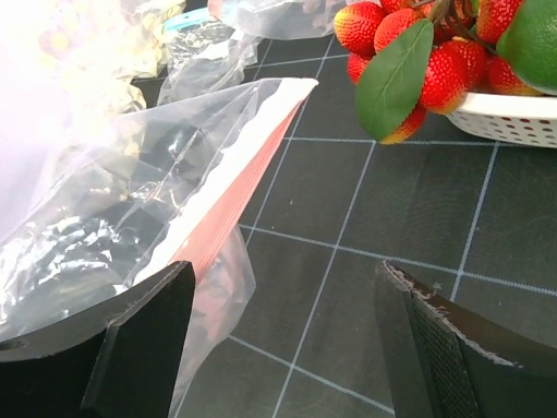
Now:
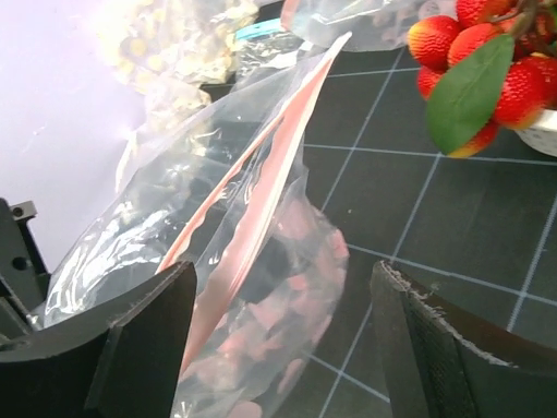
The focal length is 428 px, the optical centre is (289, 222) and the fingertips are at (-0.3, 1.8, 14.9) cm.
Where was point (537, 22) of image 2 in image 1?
[455, 6]
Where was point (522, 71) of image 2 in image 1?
[443, 55]
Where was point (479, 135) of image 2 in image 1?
[407, 121]
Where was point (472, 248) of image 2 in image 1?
[411, 231]
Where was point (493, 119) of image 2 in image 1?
[419, 104]
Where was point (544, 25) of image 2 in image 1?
[461, 9]
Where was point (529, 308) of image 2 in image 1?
[465, 286]
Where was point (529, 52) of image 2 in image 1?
[450, 37]
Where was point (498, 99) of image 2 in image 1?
[423, 85]
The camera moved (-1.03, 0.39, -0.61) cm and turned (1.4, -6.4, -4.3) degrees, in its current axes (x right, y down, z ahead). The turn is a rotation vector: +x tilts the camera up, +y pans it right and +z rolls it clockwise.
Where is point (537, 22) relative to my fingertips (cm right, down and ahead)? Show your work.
Same point in image 1: (455, 6)
Lens distortion: small, but the point shifts too little to triangulate reliably
Depth ≈ 24.8 cm
Right of the camera ≈ 14.6 cm
Down from the camera ≈ -11.7 cm
From the fingertips = (right, down, depth) - fingertips = (14.6, -11.7, 24.8) - (-0.3, 1.8, 14.9) = (14.9, -13.5, 9.9) cm
Is that point where the fingertips would close? no
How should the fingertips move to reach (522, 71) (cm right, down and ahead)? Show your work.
Same point in image 1: (443, 55)
Lens distortion: small, but the point shifts too little to triangulate reliably
Depth ≈ 23.5 cm
Right of the camera ≈ 13.0 cm
Down from the camera ≈ -8.4 cm
From the fingertips = (right, down, depth) - fingertips = (13.0, -8.4, 23.5) - (-0.3, 1.8, 14.9) = (13.3, -10.2, 8.6) cm
Is that point where the fingertips would close? no
